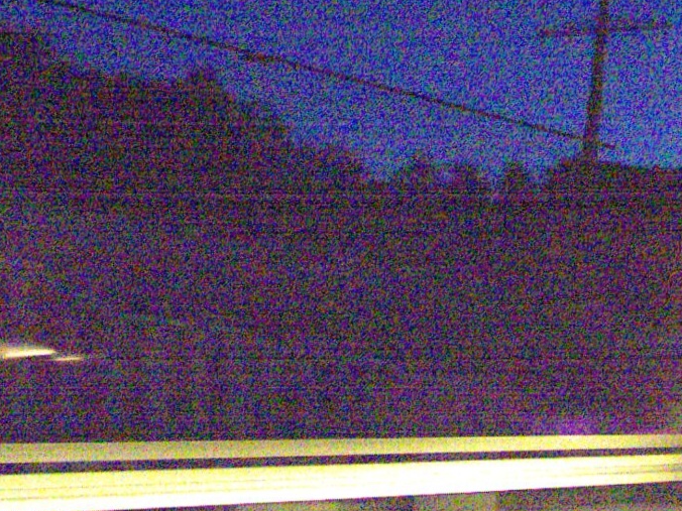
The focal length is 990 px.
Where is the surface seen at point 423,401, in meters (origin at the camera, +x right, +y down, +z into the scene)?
(5.50, 9.37, 65.51)

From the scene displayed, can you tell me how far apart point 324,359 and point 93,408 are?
15006mm

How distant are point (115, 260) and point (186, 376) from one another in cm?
2005

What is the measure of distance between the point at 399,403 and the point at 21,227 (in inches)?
1079

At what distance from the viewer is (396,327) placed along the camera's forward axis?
7959 cm

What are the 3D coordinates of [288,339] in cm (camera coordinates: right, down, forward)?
(-320, 495, 6061)

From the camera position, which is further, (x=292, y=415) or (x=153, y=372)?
(x=292, y=415)

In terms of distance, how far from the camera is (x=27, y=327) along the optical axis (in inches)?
2029

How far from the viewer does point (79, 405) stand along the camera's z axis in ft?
172

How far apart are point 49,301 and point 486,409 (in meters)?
30.7

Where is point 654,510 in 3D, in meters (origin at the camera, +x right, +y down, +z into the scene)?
(3.63, 2.84, 11.22)

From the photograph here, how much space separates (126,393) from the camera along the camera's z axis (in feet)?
177

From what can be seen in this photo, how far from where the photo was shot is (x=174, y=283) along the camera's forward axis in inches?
2929

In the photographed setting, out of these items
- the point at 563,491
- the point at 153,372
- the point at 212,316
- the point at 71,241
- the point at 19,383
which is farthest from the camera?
the point at 71,241

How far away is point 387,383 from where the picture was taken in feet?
210

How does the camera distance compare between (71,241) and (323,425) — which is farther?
(71,241)

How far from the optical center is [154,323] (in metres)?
55.3

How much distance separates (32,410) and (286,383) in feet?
50.6

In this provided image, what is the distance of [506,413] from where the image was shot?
6963 cm

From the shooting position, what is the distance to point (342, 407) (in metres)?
61.0

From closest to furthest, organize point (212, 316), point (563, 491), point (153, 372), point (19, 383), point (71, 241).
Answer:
point (563, 491) < point (19, 383) < point (153, 372) < point (212, 316) < point (71, 241)

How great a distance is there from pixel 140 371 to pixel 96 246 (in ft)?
74.2

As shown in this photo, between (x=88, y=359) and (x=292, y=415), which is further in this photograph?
(x=292, y=415)
